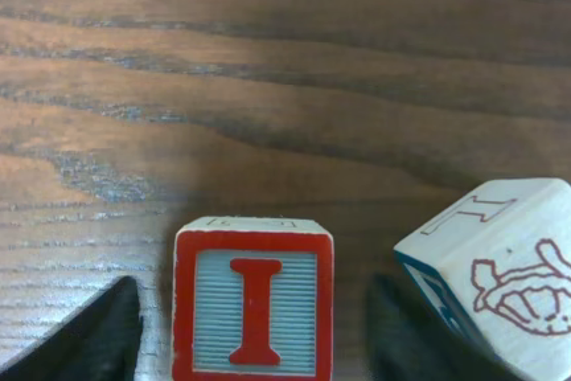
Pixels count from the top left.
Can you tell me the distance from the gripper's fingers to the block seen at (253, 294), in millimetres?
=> Something like 14 millimetres.
